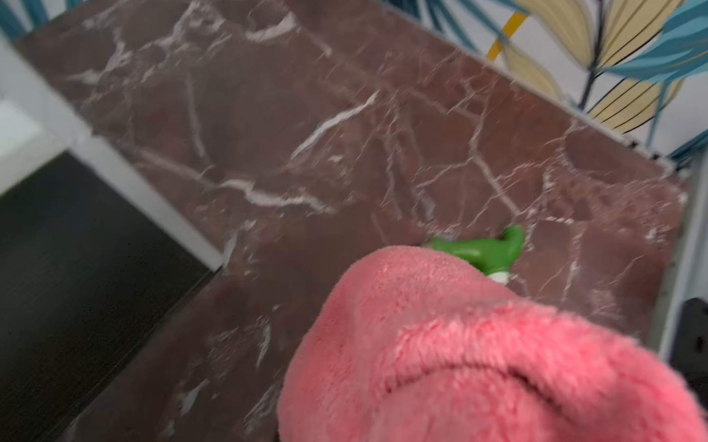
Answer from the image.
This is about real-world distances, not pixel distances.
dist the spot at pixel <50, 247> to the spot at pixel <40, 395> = 11.3 cm.
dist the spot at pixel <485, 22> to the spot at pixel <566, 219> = 29.7 cm.
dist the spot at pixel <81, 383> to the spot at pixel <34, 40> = 36.8 cm.
